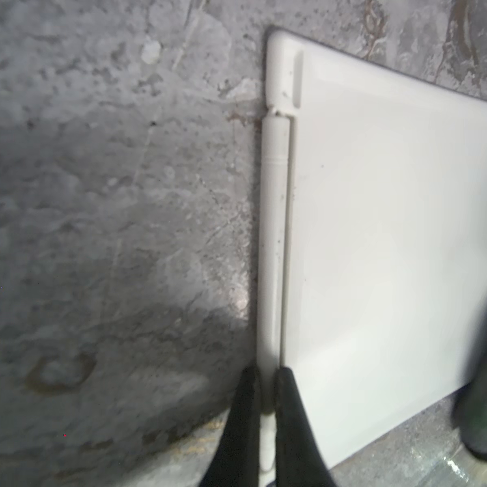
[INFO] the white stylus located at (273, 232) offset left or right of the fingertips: 1 mm right
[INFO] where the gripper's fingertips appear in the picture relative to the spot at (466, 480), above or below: above
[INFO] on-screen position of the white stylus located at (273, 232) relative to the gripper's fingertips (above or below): above
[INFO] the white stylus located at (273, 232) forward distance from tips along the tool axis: 5 mm
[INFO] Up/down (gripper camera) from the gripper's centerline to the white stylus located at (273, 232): up
